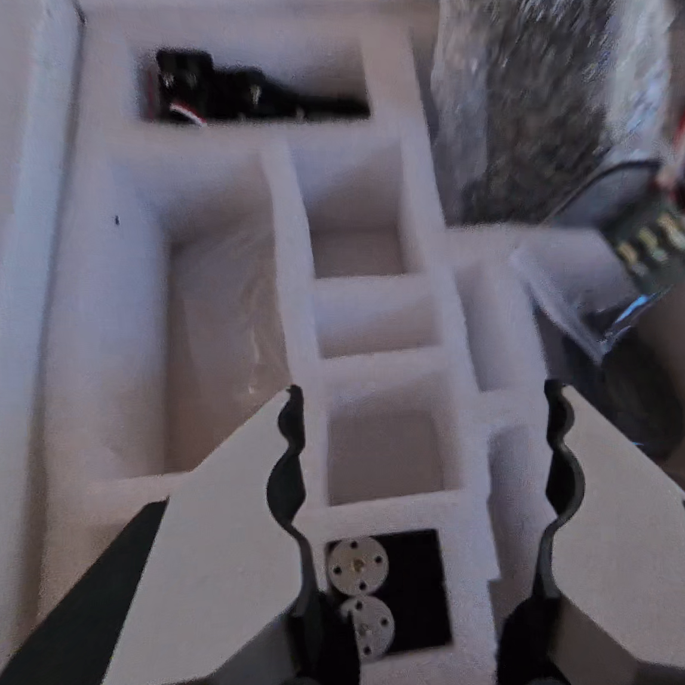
point (559, 584) depth (from camera) = 6.3 cm
measured distance point (656, 161) to point (189, 494) = 22.0 cm
point (208, 604) observed depth = 6.9 cm
